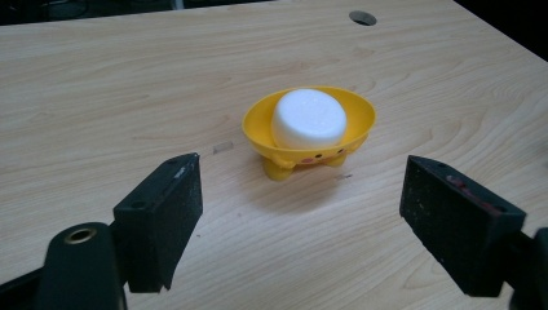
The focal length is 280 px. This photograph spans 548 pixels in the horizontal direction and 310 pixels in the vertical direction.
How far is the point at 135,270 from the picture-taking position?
0.067 metres

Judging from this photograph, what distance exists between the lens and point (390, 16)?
1.654 ft

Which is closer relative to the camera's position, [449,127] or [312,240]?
[312,240]

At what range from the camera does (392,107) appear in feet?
1.167

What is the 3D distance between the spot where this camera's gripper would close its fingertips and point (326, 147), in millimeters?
124

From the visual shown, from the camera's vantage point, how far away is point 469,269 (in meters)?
0.069

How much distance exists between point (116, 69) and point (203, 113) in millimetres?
126

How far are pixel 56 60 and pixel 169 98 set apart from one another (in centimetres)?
14.9

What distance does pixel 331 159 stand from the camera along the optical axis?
0.280 metres

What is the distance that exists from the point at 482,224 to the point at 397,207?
0.720 ft

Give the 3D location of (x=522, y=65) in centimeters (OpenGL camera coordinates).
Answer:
(41.1, 14.9, -46.1)

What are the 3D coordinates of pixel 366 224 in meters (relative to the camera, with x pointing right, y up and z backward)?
(0.084, -0.063, -0.257)

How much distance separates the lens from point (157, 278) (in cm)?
6.8

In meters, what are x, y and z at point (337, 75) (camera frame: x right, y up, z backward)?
(0.087, 0.108, -0.381)

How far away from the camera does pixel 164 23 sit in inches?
15.77

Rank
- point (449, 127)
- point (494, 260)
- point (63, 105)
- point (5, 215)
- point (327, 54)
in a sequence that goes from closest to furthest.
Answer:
1. point (494, 260)
2. point (5, 215)
3. point (63, 105)
4. point (449, 127)
5. point (327, 54)

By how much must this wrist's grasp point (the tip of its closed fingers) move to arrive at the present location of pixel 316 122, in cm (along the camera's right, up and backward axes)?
(2.5, 3.5, -12.2)

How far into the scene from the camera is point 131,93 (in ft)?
1.031

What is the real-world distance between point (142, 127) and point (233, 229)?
145mm

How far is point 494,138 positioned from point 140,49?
0.461 meters

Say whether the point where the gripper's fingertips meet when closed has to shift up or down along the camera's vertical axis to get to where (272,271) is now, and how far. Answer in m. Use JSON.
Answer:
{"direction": "down", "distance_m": 0.085}

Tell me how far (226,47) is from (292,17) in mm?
140

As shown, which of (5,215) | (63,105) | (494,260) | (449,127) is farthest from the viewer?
(449,127)

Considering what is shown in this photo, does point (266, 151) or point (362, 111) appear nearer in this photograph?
point (266, 151)

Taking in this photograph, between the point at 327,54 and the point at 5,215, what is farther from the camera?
the point at 327,54

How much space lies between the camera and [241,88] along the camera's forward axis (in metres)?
0.341

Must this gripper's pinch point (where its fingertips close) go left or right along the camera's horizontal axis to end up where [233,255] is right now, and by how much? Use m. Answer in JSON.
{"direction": "left", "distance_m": 0.043}
